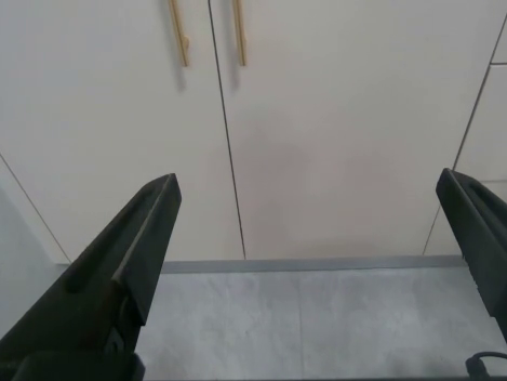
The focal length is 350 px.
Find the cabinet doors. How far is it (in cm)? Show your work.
Position in the image: (350, 129)
Opposite edges: (229, 129), (463, 129)
Size in pixels = 463 - 229 = 234 px
Actual size ≈ 38.3 cm
Depth = focal length × actual size / size in pixels = 350 × 38.3 / 234 = 57.3 cm
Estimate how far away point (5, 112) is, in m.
0.54
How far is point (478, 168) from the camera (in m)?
0.63
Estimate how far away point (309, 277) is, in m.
0.86
